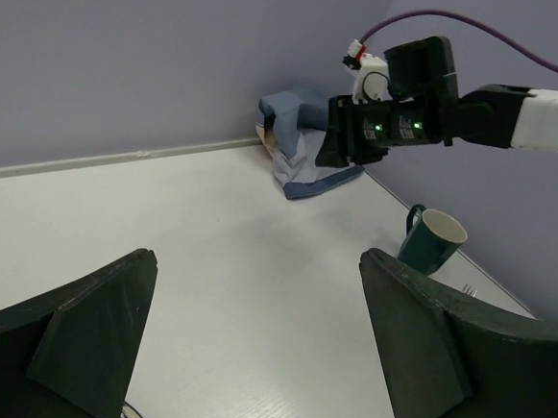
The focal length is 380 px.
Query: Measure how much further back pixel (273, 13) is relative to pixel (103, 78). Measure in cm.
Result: Depth difference is 11.2 cm.
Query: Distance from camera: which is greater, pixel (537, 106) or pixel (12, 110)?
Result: It would be pixel (12, 110).
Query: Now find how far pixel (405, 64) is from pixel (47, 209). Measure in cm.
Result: Somewhere around 52.3 cm.
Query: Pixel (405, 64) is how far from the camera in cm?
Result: 42.8 cm or so.
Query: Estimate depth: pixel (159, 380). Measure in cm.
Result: 40.7 cm from the camera.
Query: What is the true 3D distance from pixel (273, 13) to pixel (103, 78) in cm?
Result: Best guess: 33.1 cm.
